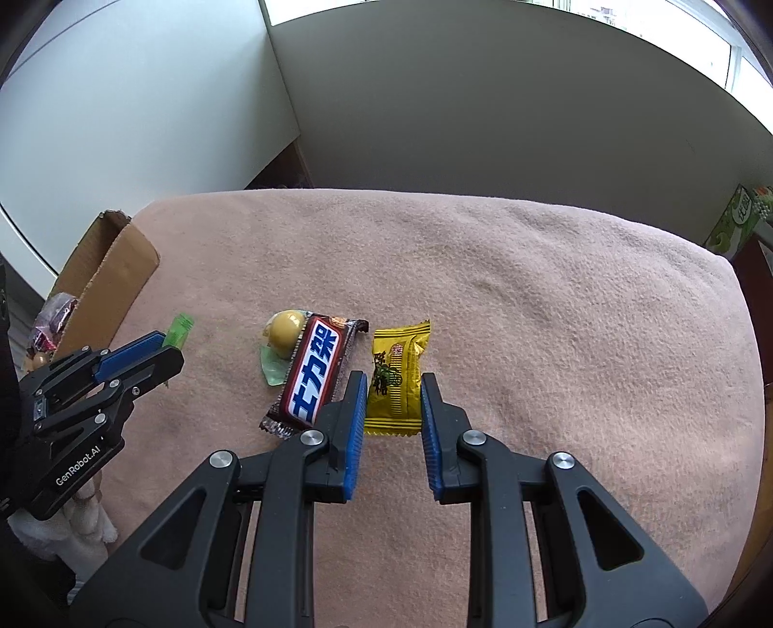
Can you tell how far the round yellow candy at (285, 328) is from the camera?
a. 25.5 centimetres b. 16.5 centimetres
b.
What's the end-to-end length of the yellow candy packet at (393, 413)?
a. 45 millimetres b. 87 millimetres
a.
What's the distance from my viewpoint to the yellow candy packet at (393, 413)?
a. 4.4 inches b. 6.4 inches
a.
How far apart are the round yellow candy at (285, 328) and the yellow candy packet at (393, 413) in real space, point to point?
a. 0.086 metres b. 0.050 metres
a.
